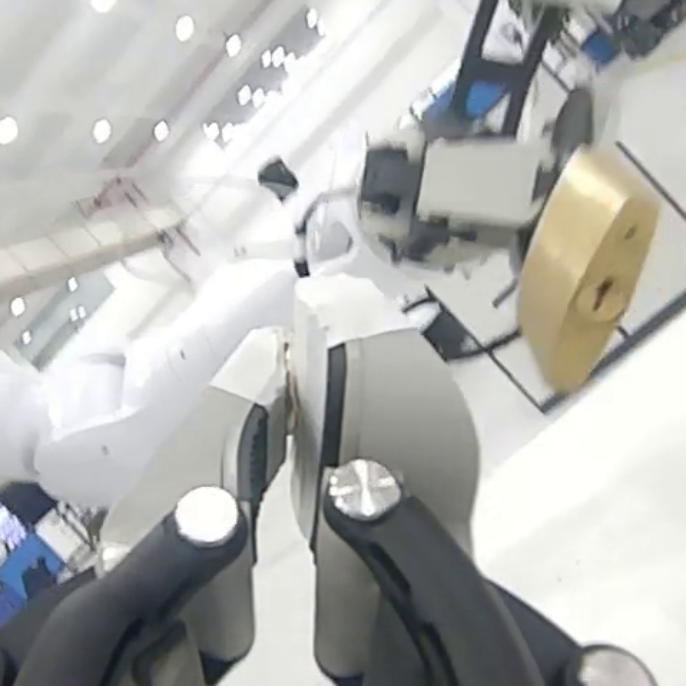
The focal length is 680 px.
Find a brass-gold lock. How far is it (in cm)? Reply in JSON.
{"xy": [587, 277], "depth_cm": 14.2}
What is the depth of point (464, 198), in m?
0.25
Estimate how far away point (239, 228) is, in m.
6.09
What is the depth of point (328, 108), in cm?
606.2
